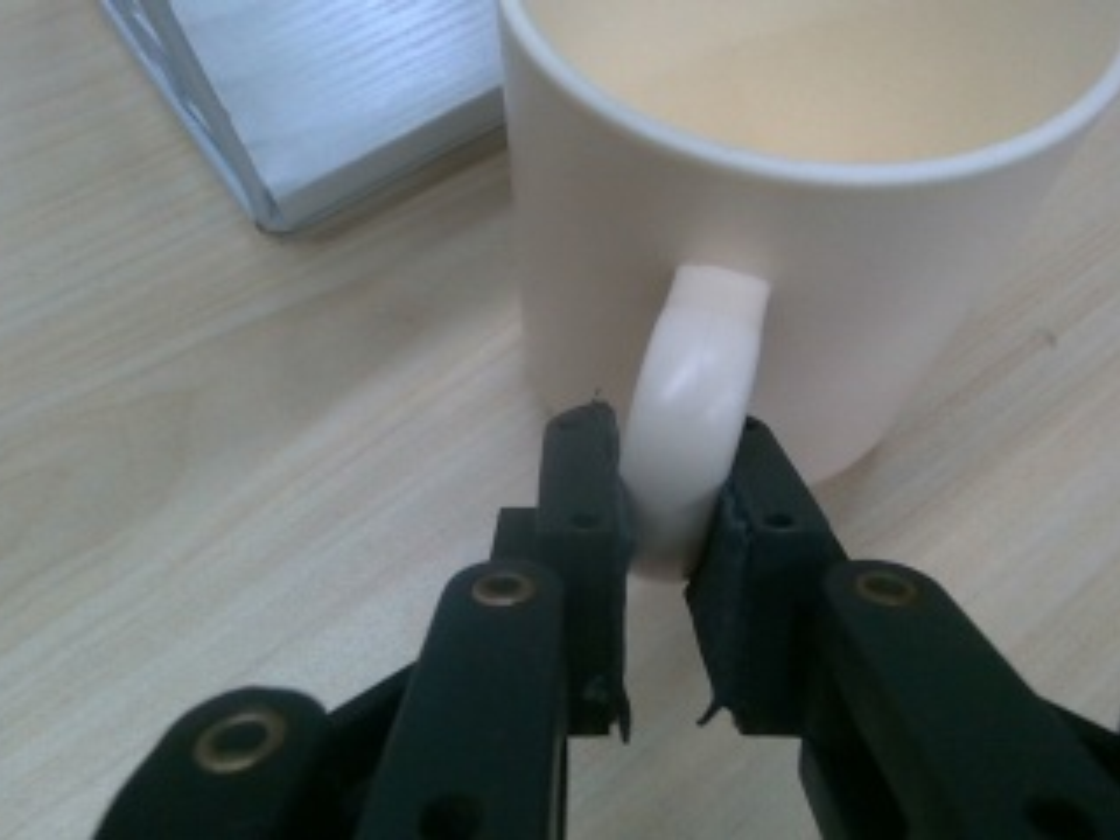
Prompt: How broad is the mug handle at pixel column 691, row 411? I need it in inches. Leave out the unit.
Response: 0.5

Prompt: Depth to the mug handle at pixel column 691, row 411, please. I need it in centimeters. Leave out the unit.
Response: 8.3

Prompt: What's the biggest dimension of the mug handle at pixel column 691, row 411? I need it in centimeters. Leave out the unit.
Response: 3.8

